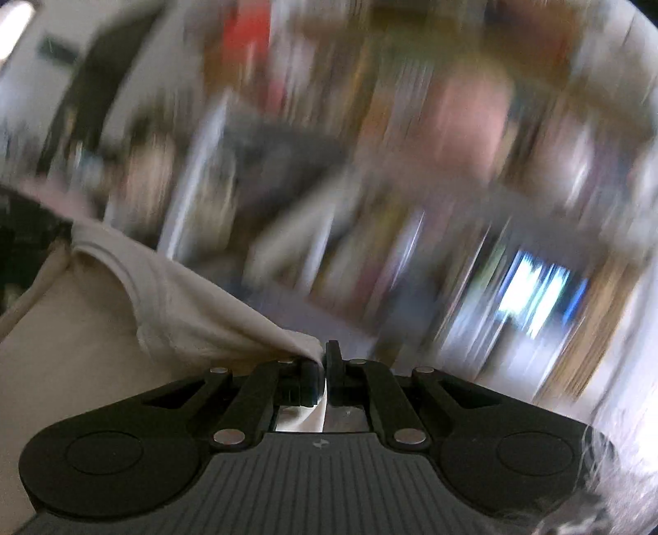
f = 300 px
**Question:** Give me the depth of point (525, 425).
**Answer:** 0.05 m

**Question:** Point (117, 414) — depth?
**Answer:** 0.06 m

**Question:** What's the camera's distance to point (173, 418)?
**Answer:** 0.06 m

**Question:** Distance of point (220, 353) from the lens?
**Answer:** 0.14 m

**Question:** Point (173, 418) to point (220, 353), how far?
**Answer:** 0.09 m

